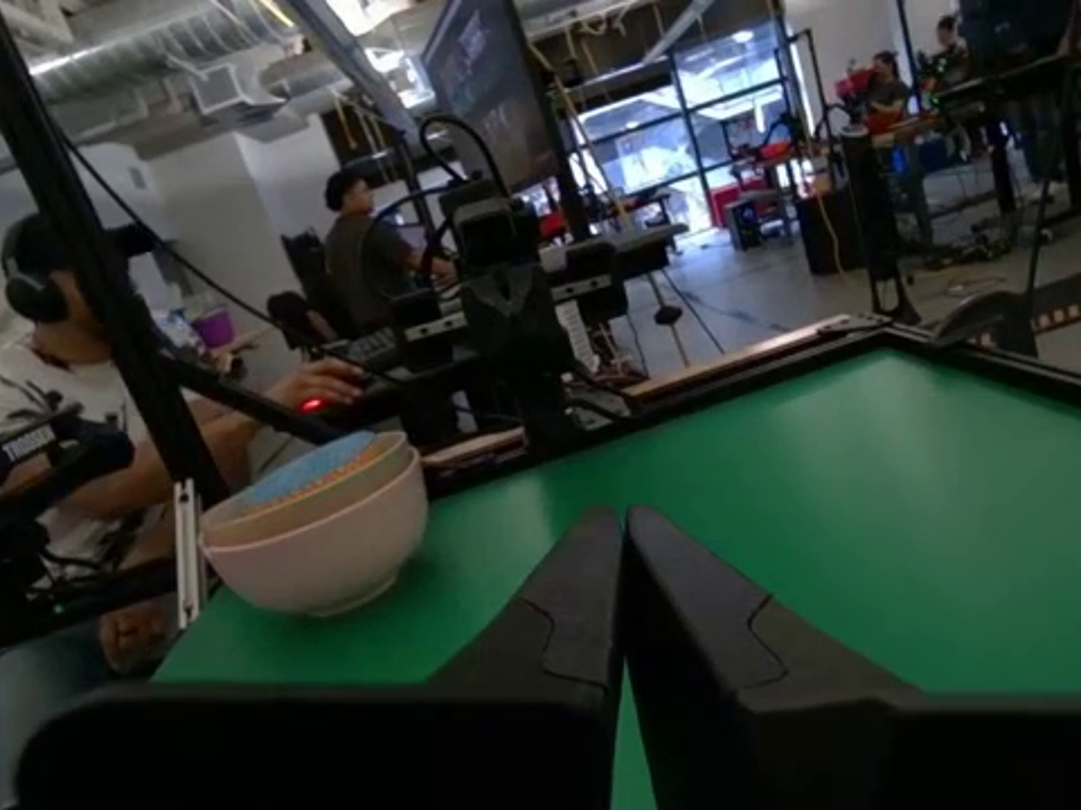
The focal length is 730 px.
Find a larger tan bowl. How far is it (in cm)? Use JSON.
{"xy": [314, 572], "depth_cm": 51.5}
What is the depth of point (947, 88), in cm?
376.5
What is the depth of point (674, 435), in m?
0.70
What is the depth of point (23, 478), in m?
0.76
